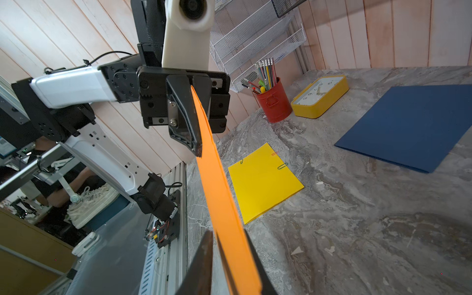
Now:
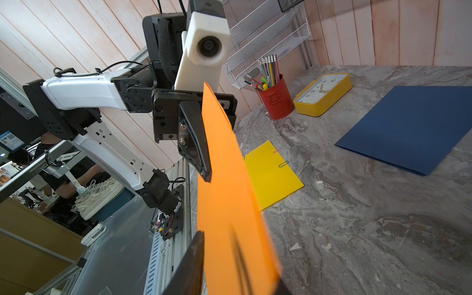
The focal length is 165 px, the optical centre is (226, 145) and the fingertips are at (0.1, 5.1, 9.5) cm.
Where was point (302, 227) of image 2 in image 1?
[303, 229]
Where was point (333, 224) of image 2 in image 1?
[335, 225]
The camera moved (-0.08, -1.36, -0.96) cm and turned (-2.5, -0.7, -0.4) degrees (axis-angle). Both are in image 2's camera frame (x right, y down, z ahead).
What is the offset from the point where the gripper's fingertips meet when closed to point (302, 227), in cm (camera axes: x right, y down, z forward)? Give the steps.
Same point in image 1: (303, 229)
Lens distortion: small
With the camera's turn undone = (303, 229) rotated by (2.5, 0.7, 0.4) degrees = (303, 221)
Parallax in y = 221 - 227 = -6 px, too small to triangulate
Estimated depth ≈ 30.6 cm
Right of the camera ≈ 14.0 cm
Down from the camera ≈ 14.1 cm
From the fingertips = (right, down, depth) - fingertips = (14.0, 14.1, 30.6) - (0.1, 5.1, 9.5) = (13.9, 9.0, 21.1) cm
Would closing now pinch that exact spot? no
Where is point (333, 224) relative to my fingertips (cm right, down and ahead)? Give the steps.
Same point in image 1: (335, 225)
Lens distortion: small
With the camera's turn undone = (335, 225) rotated by (2.5, 0.7, 0.4) degrees = (335, 218)
Parallax in y = 218 - 224 = -6 px, too small to triangulate
Estimated depth ≈ 28.1 cm
Right of the camera ≈ 18.2 cm
Down from the camera ≈ 12.5 cm
From the fingertips = (right, down, depth) - fingertips = (18.2, 12.5, 28.1) - (0.1, 5.1, 9.5) = (18.1, 7.4, 18.6) cm
Would closing now pinch that exact spot? no
